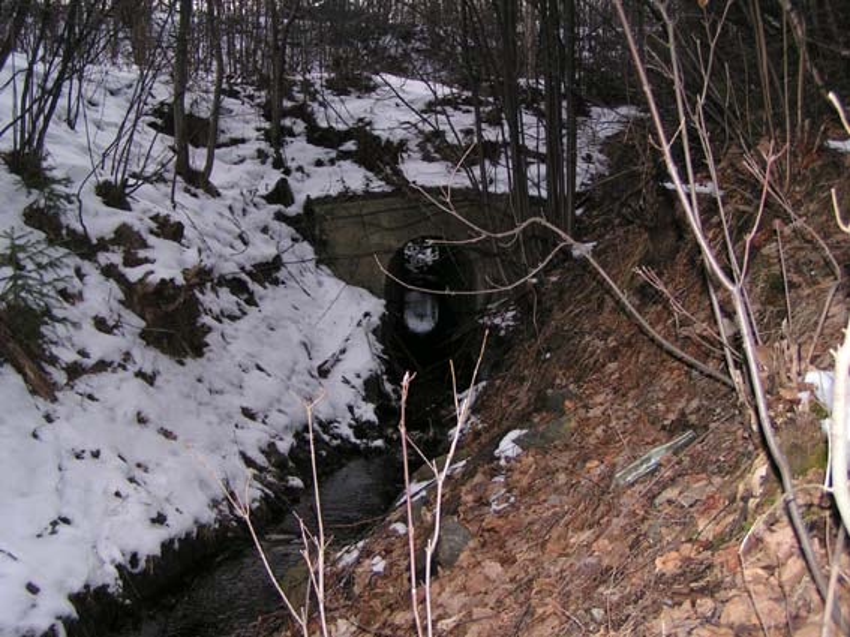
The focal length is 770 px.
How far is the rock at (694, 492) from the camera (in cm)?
322.7
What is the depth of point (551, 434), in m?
4.70
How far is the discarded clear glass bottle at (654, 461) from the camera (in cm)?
366.6
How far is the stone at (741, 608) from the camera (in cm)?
247.9
